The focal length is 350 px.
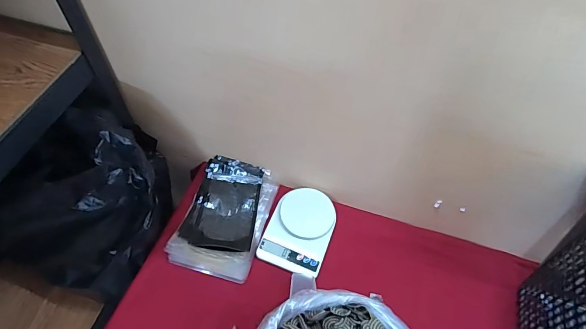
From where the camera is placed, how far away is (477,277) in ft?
2.25

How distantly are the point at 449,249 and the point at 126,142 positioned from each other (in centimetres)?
67.0

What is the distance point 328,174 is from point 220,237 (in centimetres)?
25.8

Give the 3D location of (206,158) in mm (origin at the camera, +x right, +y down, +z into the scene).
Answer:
(-198, -15, 798)

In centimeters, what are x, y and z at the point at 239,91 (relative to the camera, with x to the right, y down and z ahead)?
(-11.2, -15.3, 72.7)

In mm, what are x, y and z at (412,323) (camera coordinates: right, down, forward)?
(248, 329, 721)

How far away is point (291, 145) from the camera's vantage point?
29.77 inches

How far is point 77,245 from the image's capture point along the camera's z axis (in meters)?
0.68

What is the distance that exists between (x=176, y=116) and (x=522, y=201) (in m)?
0.69

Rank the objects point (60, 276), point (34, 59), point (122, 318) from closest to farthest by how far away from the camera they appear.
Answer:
point (34, 59) → point (122, 318) → point (60, 276)

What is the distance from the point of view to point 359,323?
1.702ft

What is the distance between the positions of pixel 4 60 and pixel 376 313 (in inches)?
28.07

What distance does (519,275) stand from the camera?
658 millimetres

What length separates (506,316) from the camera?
63.8cm

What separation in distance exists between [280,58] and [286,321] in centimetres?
46.8

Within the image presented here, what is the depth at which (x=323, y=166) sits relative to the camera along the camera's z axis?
746 mm

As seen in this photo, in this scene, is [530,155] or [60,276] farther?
[60,276]

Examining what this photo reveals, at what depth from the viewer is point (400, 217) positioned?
0.73m

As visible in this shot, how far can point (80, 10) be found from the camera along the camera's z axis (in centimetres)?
55.3

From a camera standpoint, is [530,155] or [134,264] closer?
[530,155]

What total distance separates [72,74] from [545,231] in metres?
0.86

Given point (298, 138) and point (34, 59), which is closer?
point (34, 59)

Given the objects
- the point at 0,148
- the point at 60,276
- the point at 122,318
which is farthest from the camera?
the point at 60,276
